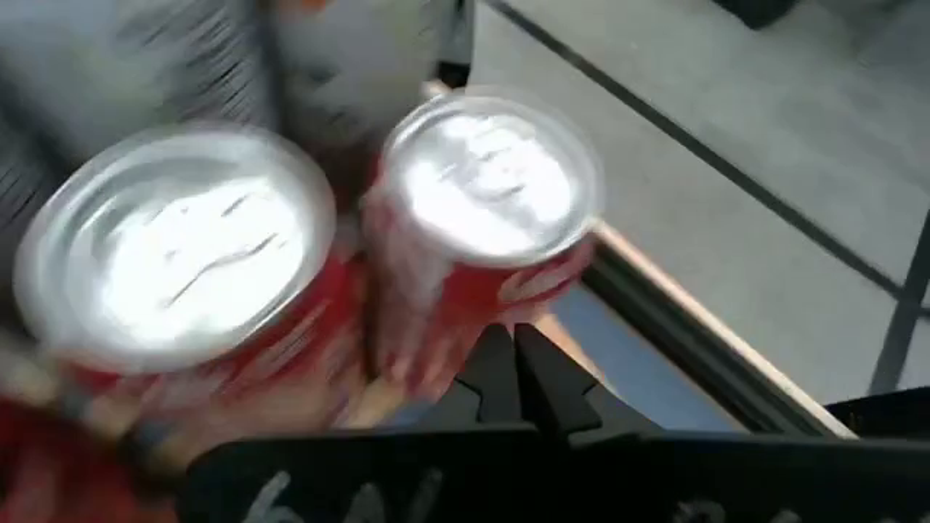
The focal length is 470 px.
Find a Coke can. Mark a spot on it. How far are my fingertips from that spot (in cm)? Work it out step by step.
Where the fingertips would meet: at (514, 345), depth ≈ 10.9 cm
Coke can: at (192, 307), depth ≈ 8.9 cm
Forward = object depth - fingertip depth = 8.9 - 10.9 = -2.0 cm
Right of the fingertips ≈ -6.3 cm
Down from the fingertips ≈ -1.0 cm
Distance = sqrt(forward^2 + right^2 + down^2) = sqrt((-2.0)^2 + (-6.3)^2 + (-1.0)^2) = 6.7 cm
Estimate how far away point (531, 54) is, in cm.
154.5
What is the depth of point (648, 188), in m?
1.370
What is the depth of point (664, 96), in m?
1.574
